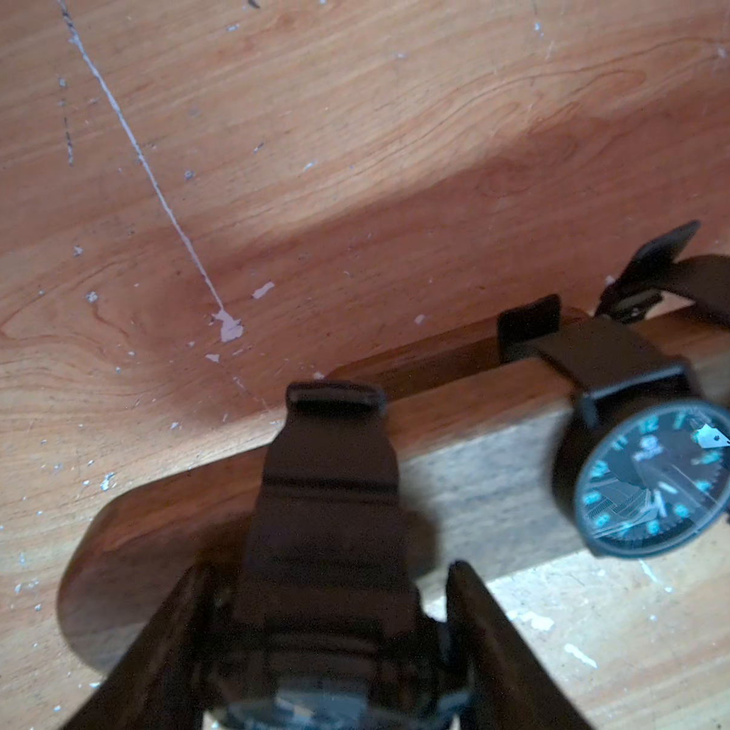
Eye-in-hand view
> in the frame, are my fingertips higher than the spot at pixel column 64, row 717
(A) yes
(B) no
A
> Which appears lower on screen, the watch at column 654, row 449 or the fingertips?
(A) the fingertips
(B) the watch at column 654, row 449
A
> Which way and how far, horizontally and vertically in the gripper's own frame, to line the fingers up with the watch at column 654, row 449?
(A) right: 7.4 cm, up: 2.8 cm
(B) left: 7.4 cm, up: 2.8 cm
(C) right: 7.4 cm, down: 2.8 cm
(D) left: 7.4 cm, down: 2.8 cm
A
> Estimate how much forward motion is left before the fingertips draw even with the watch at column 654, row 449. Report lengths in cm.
1.1 cm
